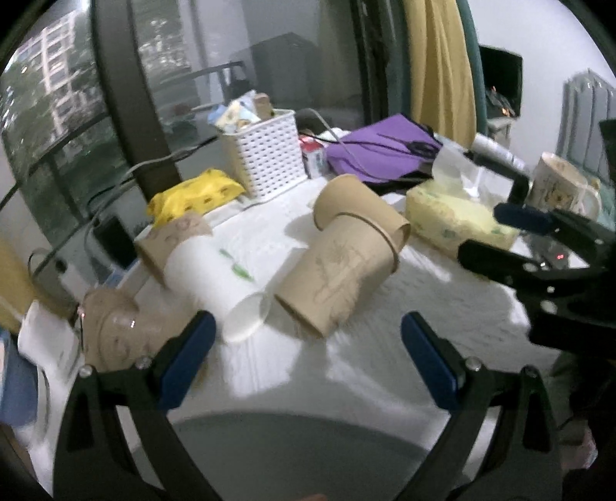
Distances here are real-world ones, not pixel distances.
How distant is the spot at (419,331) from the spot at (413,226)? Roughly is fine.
Going straight from the spot at (413,226) to the spot at (419,331) covers 17 cm.
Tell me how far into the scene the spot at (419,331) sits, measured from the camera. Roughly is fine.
The camera is separated from the spot at (419,331) by 9 cm.
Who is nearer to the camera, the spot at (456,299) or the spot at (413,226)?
Between the spot at (413,226) and the spot at (456,299), the nearer to the camera turns out to be the spot at (456,299).
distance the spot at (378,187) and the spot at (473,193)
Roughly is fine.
The real-world distance between the spot at (378,187) and the spot at (473,193) is approximately 13 cm.
